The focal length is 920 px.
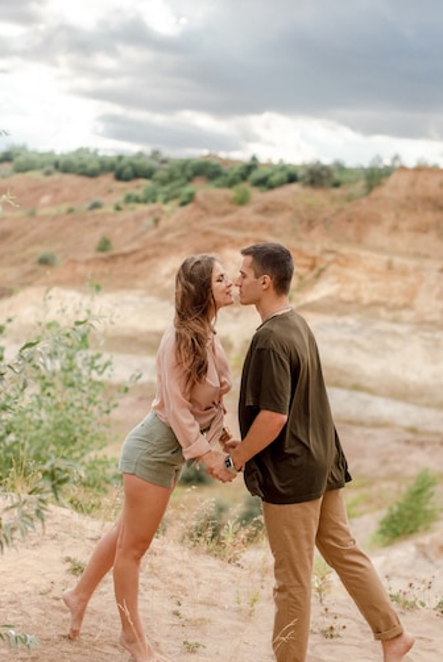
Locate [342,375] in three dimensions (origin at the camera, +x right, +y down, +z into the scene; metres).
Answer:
(3.21, 1.19, 24.39)

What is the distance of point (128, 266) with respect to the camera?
33.1 metres

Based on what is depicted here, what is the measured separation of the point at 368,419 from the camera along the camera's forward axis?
73.4ft

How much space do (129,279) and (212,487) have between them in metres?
14.1

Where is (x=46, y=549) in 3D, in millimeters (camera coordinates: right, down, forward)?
(-1052, 1317, 5523)

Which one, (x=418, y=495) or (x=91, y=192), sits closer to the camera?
(x=418, y=495)

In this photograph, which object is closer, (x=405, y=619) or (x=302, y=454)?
(x=302, y=454)

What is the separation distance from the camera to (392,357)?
978 inches

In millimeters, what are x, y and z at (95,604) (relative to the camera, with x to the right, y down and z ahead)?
(-659, 1435, 4787)

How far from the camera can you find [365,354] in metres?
25.0

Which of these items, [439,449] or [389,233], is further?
[389,233]

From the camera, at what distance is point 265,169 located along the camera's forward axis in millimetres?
45255

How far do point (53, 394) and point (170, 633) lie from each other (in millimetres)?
4449

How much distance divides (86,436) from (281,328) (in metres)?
5.30

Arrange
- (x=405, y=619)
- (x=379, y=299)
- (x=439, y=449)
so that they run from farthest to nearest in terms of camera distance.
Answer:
1. (x=379, y=299)
2. (x=439, y=449)
3. (x=405, y=619)

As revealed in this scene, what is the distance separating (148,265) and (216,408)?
29.0 meters

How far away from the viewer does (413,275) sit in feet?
92.0

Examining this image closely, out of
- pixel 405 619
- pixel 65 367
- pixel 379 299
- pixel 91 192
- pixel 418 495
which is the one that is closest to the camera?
pixel 405 619

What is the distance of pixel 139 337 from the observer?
92.3 ft

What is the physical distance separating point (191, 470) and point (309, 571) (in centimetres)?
1530

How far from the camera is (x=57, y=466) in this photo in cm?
250

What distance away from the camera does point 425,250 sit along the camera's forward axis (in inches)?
1202

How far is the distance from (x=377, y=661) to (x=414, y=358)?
20.7 meters
